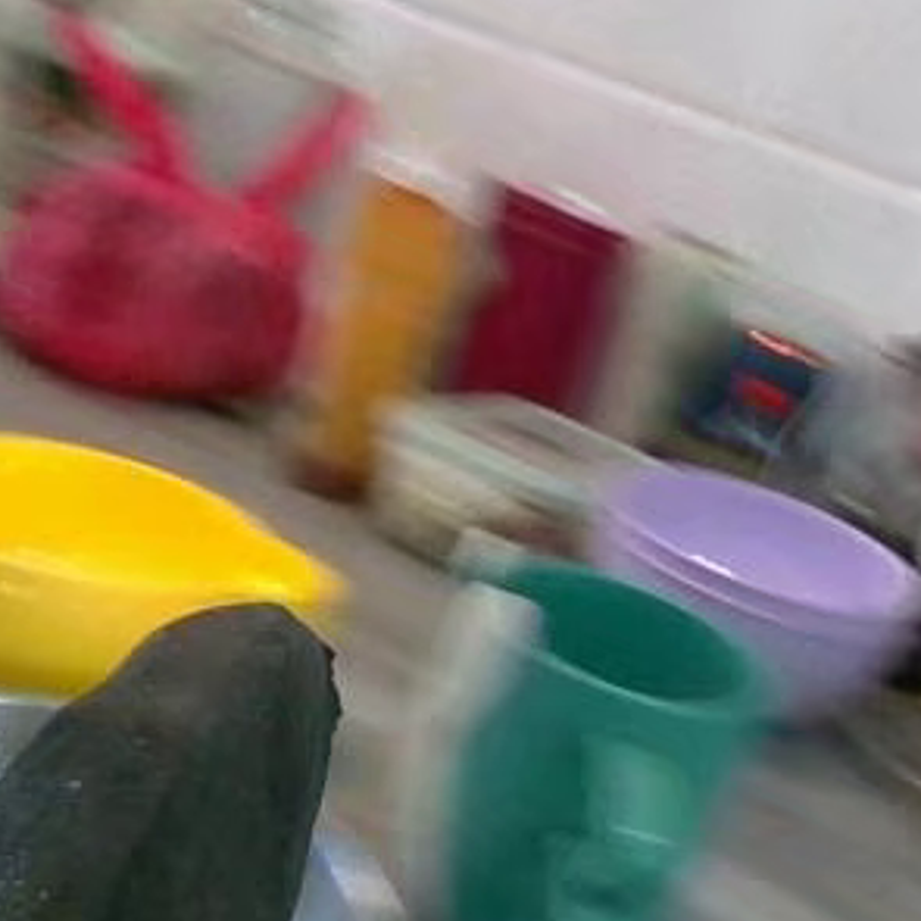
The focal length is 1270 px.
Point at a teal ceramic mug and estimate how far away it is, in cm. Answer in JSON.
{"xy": [585, 722], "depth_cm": 26.9}
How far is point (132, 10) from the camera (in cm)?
101.5
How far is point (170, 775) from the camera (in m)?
0.07
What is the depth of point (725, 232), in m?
0.81
